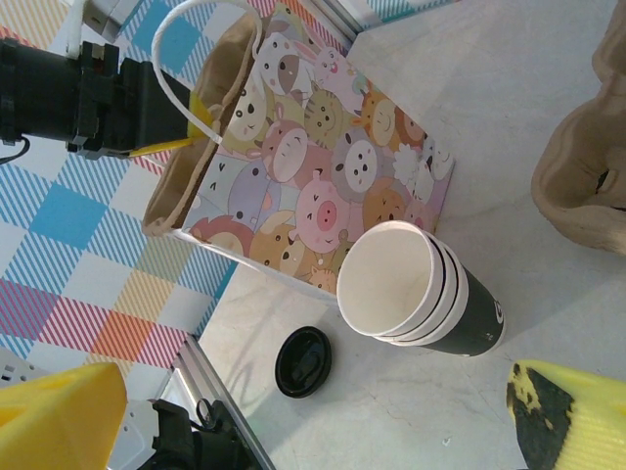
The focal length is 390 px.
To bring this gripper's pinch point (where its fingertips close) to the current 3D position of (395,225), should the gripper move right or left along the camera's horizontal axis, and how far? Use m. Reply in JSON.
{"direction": "right", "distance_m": 0.065}

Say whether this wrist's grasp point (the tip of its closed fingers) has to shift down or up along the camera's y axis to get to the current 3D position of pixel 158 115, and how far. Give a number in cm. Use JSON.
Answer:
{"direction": "up", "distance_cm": 12.0}

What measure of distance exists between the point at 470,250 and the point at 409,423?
18.4 centimetres

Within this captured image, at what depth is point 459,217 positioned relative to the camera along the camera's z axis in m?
0.426

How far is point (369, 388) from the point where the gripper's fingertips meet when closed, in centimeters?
36.1

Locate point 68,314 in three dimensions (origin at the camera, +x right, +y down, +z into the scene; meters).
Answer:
(-0.425, 0.139, 0.676)

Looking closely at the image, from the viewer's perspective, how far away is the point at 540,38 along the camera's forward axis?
0.443 metres

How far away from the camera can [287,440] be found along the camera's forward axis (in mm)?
480

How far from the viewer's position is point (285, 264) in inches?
13.00

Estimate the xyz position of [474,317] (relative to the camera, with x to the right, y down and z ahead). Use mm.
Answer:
(127, 62, 293)

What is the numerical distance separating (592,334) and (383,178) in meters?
0.217

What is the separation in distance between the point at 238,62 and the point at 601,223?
0.975ft

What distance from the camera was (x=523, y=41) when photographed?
458 millimetres

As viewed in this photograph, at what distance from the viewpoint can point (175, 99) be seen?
26.8 centimetres

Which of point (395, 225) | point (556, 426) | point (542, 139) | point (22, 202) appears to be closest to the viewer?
point (556, 426)

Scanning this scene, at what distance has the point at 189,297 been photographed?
2.578ft

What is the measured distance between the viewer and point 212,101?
32.5 cm

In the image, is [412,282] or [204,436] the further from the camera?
[204,436]

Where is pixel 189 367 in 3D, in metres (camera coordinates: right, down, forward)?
(-0.230, 0.253, 0.739)

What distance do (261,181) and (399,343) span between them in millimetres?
163

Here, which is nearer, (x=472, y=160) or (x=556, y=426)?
(x=556, y=426)

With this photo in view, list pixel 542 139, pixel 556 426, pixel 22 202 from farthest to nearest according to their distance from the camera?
pixel 22 202 → pixel 542 139 → pixel 556 426

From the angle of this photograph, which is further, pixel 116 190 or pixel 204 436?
pixel 116 190

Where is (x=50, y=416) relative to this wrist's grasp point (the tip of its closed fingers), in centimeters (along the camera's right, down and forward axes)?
(-4.8, -0.3, -2.4)

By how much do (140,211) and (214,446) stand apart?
0.420 m

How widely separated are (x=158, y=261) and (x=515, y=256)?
2.015 feet

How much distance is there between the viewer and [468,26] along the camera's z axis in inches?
21.48
